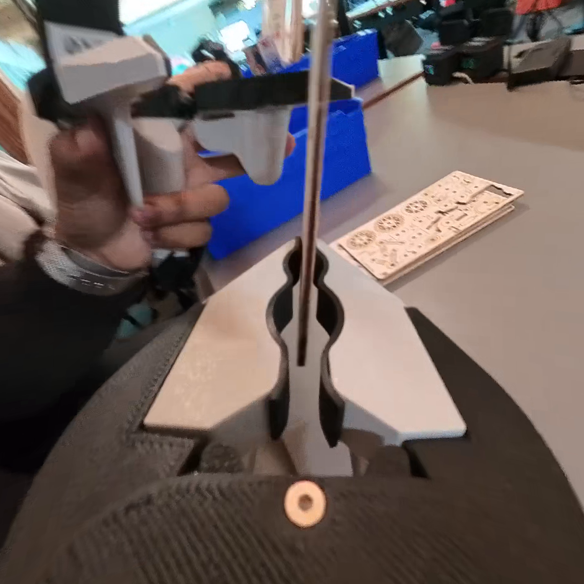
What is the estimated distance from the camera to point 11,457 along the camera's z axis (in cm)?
27.3

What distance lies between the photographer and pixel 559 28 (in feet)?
7.680

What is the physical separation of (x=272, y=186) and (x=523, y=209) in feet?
0.944

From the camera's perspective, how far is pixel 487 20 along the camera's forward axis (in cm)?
55.8

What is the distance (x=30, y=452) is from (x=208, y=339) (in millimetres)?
288

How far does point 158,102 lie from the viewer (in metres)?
0.192

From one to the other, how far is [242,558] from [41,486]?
37 millimetres

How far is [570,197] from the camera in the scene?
0.292 meters

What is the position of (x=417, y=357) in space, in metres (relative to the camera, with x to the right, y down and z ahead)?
(0.030, 0.015, 0.079)

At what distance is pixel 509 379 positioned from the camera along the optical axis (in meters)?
0.211

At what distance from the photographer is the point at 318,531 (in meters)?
0.050

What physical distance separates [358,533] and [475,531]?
1.6 cm

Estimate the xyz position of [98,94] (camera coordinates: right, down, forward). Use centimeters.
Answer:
(-6.6, -6.9, 11.5)

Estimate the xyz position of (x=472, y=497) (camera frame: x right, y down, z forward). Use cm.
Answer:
(3.0, 3.2, 5.5)

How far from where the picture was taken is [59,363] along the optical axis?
0.917 ft

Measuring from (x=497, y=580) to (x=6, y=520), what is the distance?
0.296m

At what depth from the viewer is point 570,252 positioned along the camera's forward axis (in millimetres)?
254
